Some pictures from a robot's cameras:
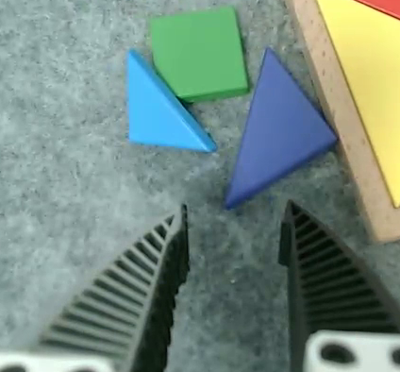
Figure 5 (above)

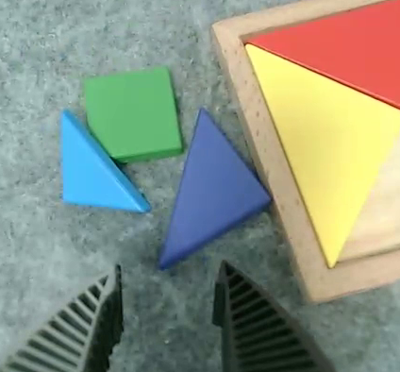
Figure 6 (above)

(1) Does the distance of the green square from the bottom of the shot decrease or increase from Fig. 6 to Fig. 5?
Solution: increase
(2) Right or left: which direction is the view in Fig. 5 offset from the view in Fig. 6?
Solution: left
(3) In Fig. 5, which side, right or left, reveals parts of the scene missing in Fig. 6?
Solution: left
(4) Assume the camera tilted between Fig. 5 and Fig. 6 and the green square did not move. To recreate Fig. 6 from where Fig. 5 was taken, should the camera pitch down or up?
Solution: up
